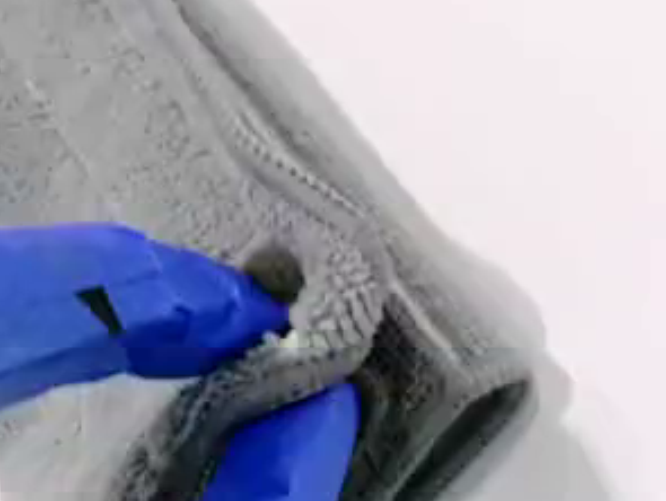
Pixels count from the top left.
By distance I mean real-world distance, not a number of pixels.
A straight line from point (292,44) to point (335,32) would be 1 cm long.
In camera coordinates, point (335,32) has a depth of 18 cm.
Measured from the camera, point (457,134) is 17 cm away.
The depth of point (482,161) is 17 cm.
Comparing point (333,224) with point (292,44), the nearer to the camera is point (333,224).
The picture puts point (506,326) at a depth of 16 cm.
